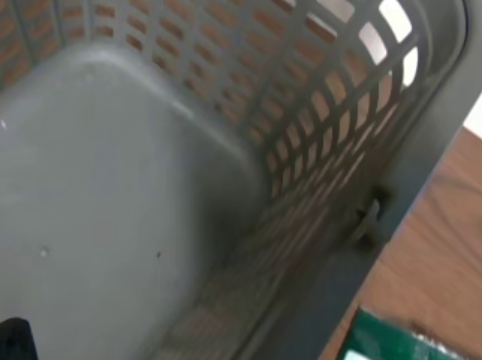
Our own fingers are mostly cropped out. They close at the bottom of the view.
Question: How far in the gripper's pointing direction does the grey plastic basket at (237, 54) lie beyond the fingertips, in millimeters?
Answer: About 310 mm.

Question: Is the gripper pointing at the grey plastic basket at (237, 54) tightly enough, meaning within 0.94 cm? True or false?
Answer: False.

